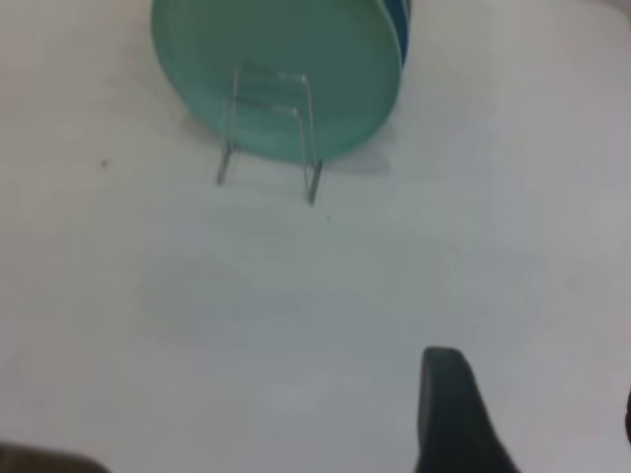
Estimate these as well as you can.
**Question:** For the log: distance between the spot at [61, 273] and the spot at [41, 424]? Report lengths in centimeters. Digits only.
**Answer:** 11.9

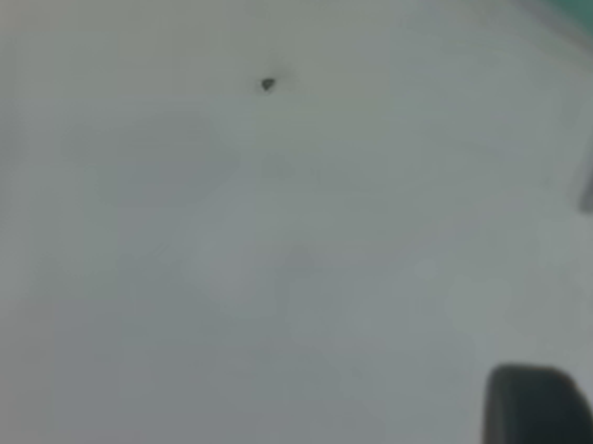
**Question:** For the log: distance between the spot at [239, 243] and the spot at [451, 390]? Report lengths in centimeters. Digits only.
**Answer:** 7.6

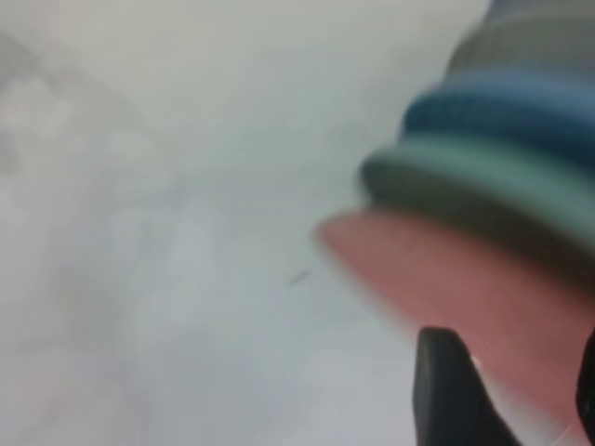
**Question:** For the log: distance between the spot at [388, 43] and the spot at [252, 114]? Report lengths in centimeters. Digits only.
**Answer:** 11.6

